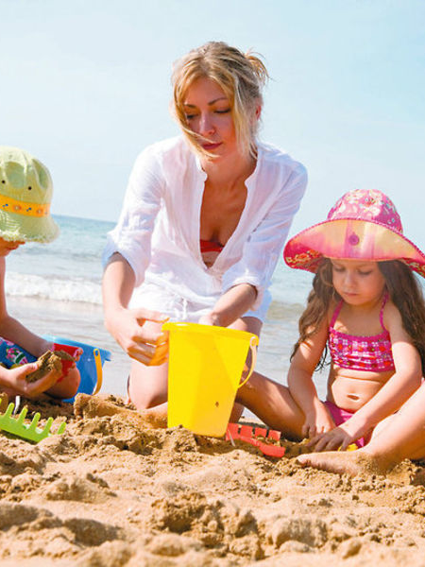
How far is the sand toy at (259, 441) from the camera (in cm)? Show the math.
Endpoints: (226, 431), (285, 448)
Actual size ≈ 23.3 cm
Size in the image = √((285 - 226)² + (448 - 431)²) = 61 px
Focal length ≈ 720 px
Depth = focal length · actual size / size in the image = 720 · 23.3 / 61 = 275.0 cm
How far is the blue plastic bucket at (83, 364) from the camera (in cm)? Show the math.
Endpoints: (49, 338), (97, 393)
Actual size ≈ 32.3 cm
Size in the image = √((97 - 49)² + (393 - 338)²) = 73 px
Depth = focal length · actual size / size in the image = 720 · 32.3 / 73 = 318.6 cm
